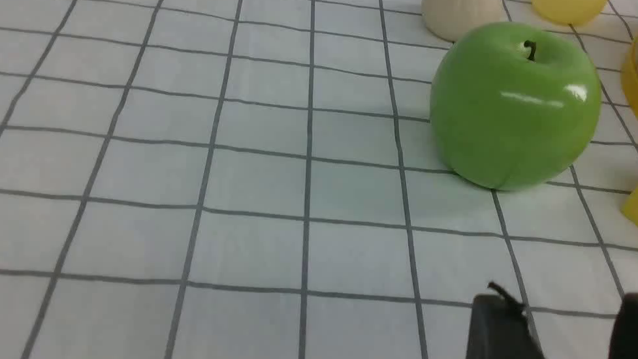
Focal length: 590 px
At which pixel can you see a green apple, and how far away, in centimeters? [514, 105], 25.8 centimetres
